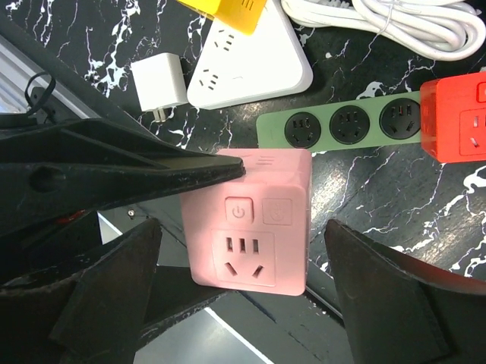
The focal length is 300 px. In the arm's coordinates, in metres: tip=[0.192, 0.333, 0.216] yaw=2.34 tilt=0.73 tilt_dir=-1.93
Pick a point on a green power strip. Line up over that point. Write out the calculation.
Green power strip: pixel (272, 124)
Spot straight below the gripper: (242, 223)
Offset right in the image ≈ -0.035 m (as if seen from straight overhead; perspective puts the point's pixel right of the landing spot)
Offset up in the image ≈ 0.045 m
Image right, in the arm's axes = (cos(yaw), sin(yaw)) = (cos(2.34), sin(2.34)) = (-0.696, 0.718)
Image up, in the arm's axes = (-sin(yaw), cos(yaw)) = (-0.718, -0.696)
Move = offset right * image right + offset up * image up = -0.035 * (-0.696, 0.718) + 0.045 * (-0.718, -0.696) = (-0.008, -0.056) m
Goal = tip + move = (0.192, 0.333) + (-0.008, -0.056) = (0.184, 0.277) m
Length of the move = sqrt((-0.008)^2 + (-0.056)^2) = 0.057 m
Already lined up (within 0.02 m)? 0.057 >= 0.02, so no
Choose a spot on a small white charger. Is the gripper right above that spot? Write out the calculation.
Small white charger: pixel (157, 73)
Spot straight below the gripper: (242, 223)
Offset right in the image ≈ -0.169 m
Offset up in the image ≈ 0.101 m
Image right, in the arm's axes = (cos(yaw), sin(yaw)) = (cos(2.34), sin(2.34)) = (-0.696, 0.718)
Image up, in the arm's axes = (-sin(yaw), cos(yaw)) = (-0.718, -0.696)
Move = offset right * image right + offset up * image up = -0.169 * (-0.696, 0.718) + 0.101 * (-0.718, -0.696) = (0.045, -0.192) m
Goal = tip + move = (0.192, 0.333) + (0.045, -0.192) = (0.237, 0.141) m
Length of the move = sqrt(0.045^2 + (-0.192)^2) = 0.197 m
Lined up (within 0.02 m)? 0.197 >= 0.02, so no
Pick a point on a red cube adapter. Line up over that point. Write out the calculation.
Red cube adapter: pixel (452, 108)
Spot straight below the gripper: (242, 223)
Offset right in the image ≈ 0.111 m
Offset up in the image ≈ 0.058 m
Image right, in the arm's axes = (cos(yaw), sin(yaw)) = (cos(2.34), sin(2.34)) = (-0.696, 0.718)
Image up, in the arm's axes = (-sin(yaw), cos(yaw)) = (-0.718, -0.696)
Move = offset right * image right + offset up * image up = 0.111 * (-0.696, 0.718) + 0.058 * (-0.718, -0.696) = (-0.119, 0.039) m
Goal = tip + move = (0.192, 0.333) + (-0.119, 0.039) = (0.073, 0.372) m
Length of the move = sqrt((-0.119)^2 + 0.039^2) = 0.125 m
Already lined up (within 0.02 m)? 0.125 >= 0.02, so no
